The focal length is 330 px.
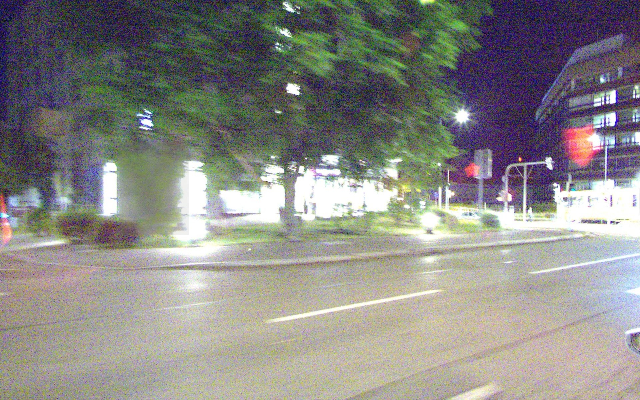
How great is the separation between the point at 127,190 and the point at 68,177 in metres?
10.7

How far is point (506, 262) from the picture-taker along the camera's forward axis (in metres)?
7.58

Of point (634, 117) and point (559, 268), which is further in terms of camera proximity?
point (634, 117)

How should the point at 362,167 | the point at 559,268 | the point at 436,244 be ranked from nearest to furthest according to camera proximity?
the point at 559,268 → the point at 436,244 → the point at 362,167

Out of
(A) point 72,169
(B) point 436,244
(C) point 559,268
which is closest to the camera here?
(C) point 559,268

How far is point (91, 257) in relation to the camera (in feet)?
26.8

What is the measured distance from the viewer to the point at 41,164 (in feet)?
72.7

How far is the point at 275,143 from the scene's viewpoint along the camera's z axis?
9976mm

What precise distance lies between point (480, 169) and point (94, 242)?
15871 millimetres

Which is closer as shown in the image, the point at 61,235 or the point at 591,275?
the point at 591,275

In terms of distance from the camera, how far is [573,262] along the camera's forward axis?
25.7ft

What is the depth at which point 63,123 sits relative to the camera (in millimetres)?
26804

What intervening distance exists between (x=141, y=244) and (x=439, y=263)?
8.33 m

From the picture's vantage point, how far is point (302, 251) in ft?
26.7

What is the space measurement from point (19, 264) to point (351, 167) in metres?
9.28

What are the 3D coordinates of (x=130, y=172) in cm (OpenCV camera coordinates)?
(-1175, -178, 2010)

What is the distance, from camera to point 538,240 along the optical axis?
1235 centimetres

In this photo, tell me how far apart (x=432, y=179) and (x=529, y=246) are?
29.8 feet

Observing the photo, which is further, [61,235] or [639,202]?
[639,202]

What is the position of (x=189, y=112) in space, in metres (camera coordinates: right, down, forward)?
(-3.02, -1.97, 7.46)

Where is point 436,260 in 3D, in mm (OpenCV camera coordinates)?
(2767, 1352, 7975)

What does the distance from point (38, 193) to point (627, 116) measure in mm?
83566

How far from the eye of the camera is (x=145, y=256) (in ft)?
26.3
